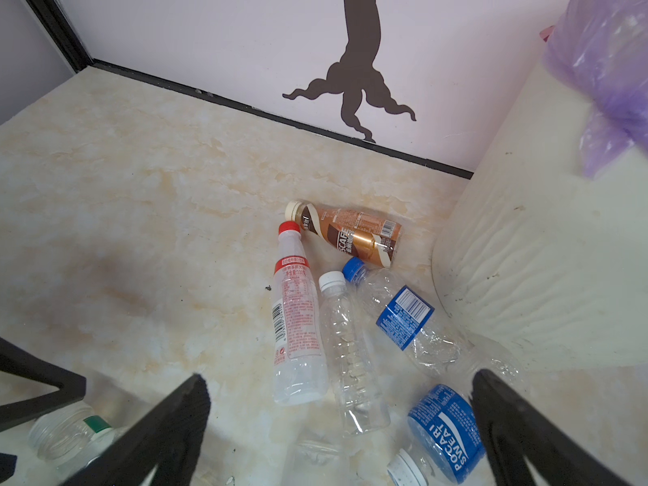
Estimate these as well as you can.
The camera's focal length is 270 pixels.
I need to move sideways to line up with the brown bottle, and the move is 1.4 inches to the right.
Along where the gripper points, the separation between its tips and the brown bottle is 9.5 inches.
